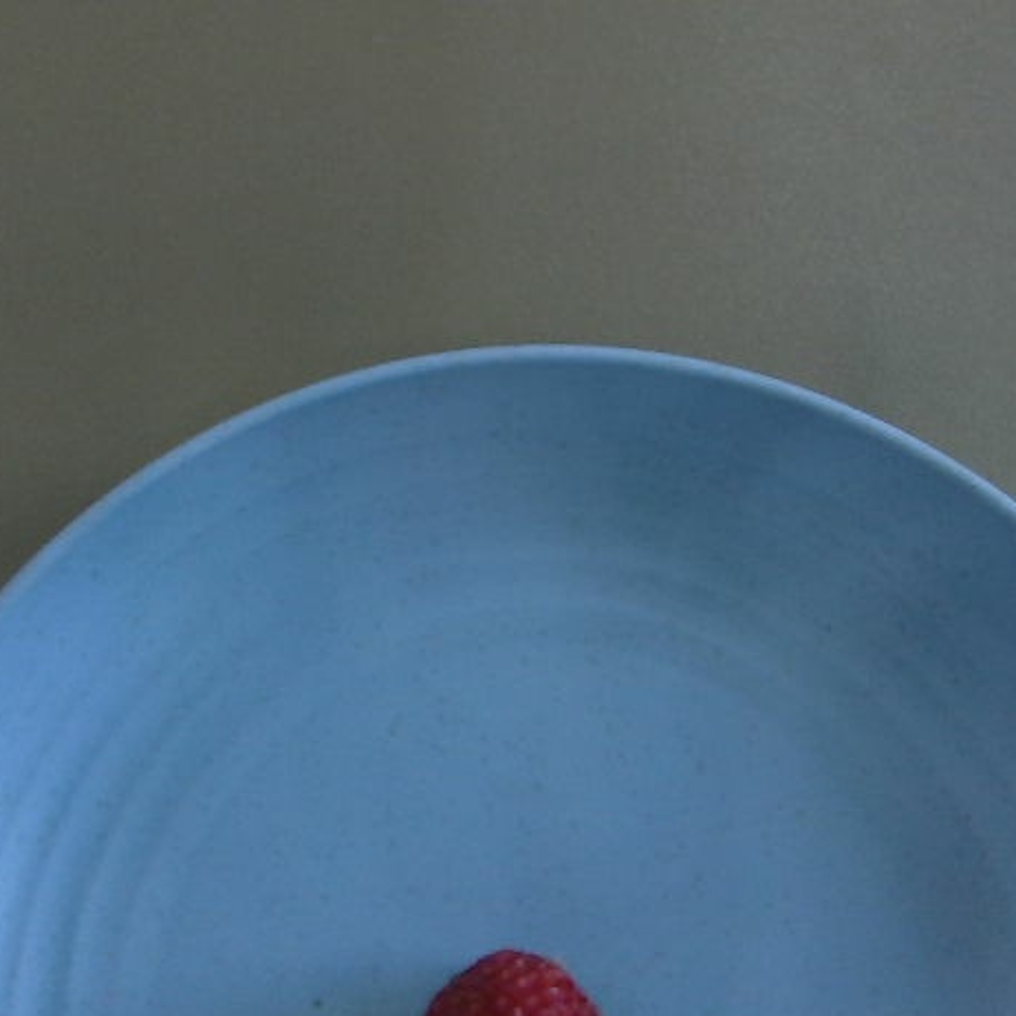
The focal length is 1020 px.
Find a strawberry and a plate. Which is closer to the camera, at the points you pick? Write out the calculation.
Strawberry: at (514, 1003), depth ≈ 15.9 cm
Plate: at (635, 666), depth ≈ 18.1 cm
Comparison: 15.9 < 18.1
Closer: strawberry
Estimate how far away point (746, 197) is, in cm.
20.2
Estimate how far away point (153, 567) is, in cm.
17.3
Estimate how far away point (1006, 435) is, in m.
0.189
